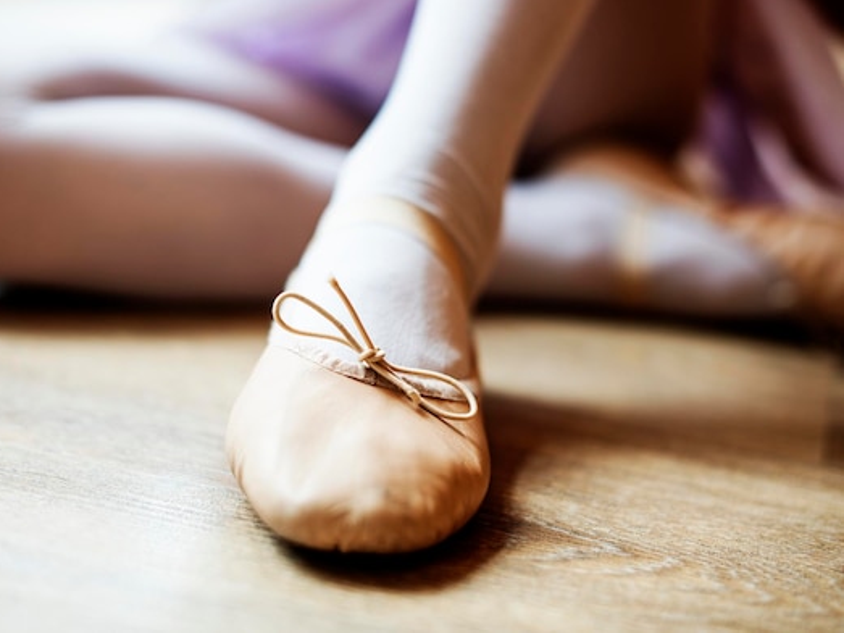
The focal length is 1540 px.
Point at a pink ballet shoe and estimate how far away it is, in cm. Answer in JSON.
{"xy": [359, 436], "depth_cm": 42.5}
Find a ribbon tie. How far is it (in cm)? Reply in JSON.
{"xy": [376, 354], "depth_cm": 44.8}
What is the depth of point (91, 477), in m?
0.460
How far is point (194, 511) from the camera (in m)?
0.443
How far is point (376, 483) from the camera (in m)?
0.410
